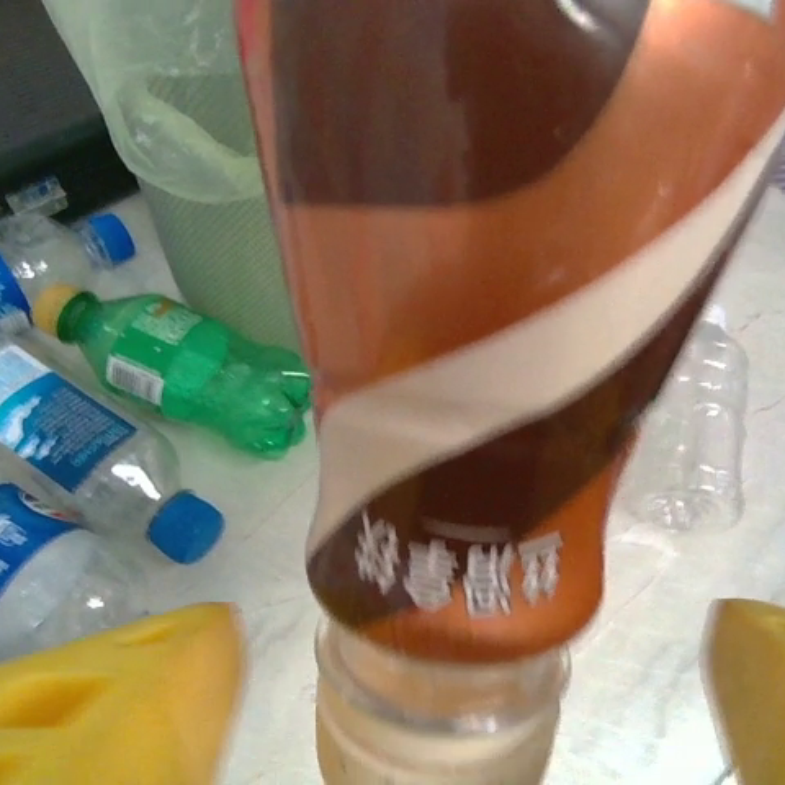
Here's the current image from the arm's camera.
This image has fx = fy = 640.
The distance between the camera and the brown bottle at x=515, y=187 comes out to 5.4 centimeters.
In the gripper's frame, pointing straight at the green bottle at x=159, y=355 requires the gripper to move down.
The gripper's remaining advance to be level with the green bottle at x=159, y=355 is 23.8 centimeters.
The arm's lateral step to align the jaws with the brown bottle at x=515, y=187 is 0.3 centimeters right.
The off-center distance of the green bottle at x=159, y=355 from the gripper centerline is 16.0 centimeters left.
